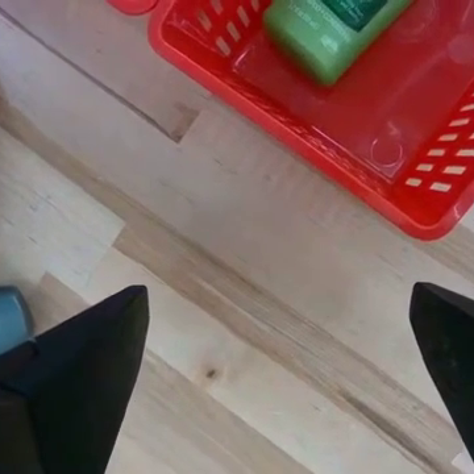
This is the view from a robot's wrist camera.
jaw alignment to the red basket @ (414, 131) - Right 0.059 m and up 0.034 m
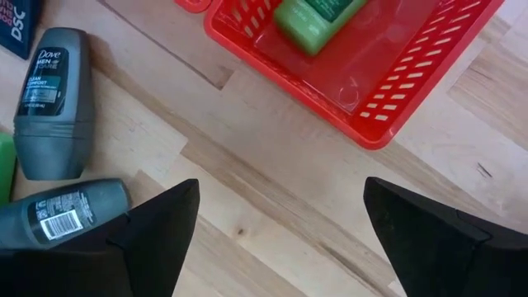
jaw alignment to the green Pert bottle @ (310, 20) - Right 0.018 m and up 0.071 m
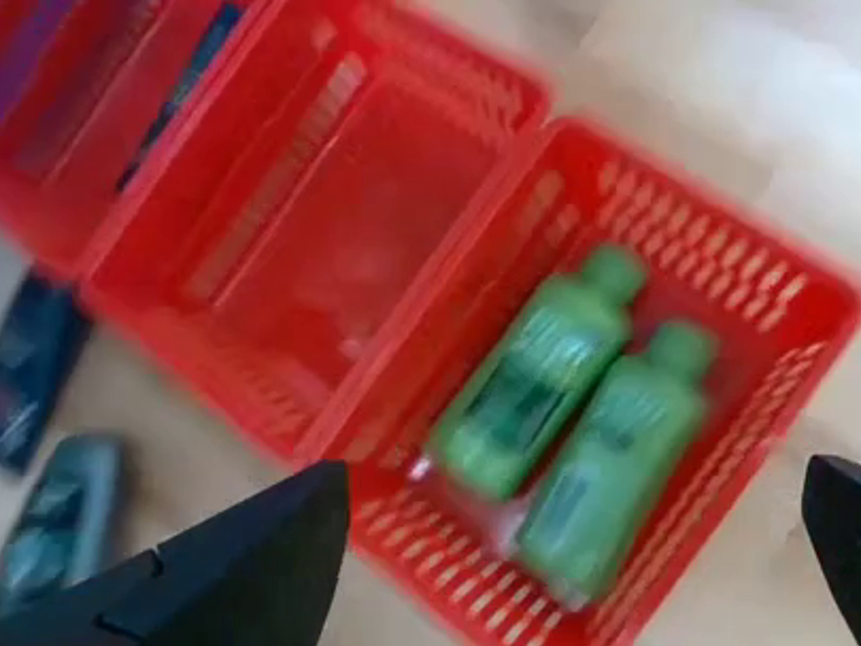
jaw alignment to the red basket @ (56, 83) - Left 0.223 m and up 0.073 m
